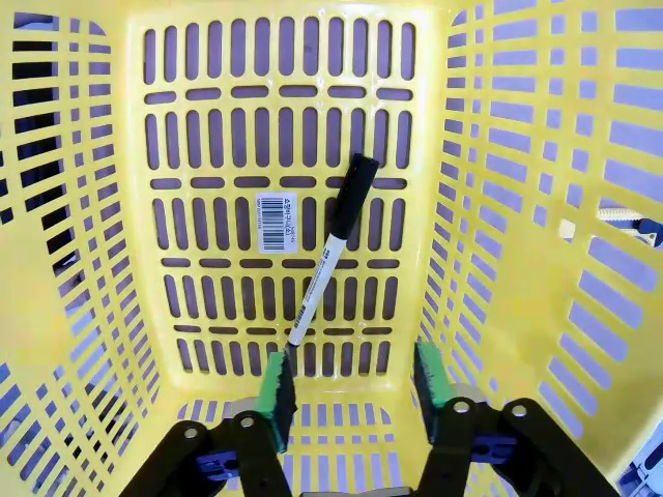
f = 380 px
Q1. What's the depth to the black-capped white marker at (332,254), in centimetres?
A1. Roughly 22 cm

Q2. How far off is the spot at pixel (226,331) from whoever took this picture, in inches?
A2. Roughly 10 in

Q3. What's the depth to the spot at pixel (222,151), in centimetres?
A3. Roughly 21 cm

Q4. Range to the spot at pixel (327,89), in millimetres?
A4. Roughly 198 mm

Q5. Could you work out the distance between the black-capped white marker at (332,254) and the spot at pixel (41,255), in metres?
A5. Roughly 0.16 m

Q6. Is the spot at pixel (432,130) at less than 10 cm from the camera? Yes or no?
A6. No

